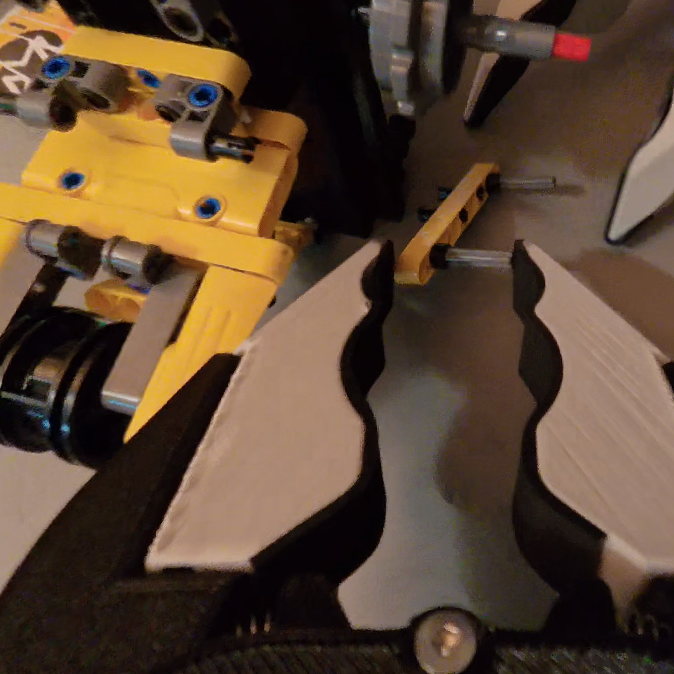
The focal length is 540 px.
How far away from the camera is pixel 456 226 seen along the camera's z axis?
16.3 cm

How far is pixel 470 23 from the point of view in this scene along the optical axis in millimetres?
105

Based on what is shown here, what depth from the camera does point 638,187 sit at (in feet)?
0.471

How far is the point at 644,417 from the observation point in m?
0.075

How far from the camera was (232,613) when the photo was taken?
0.212 ft

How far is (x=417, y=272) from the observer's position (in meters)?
0.146

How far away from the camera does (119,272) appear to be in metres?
0.119

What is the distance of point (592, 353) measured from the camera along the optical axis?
88 millimetres
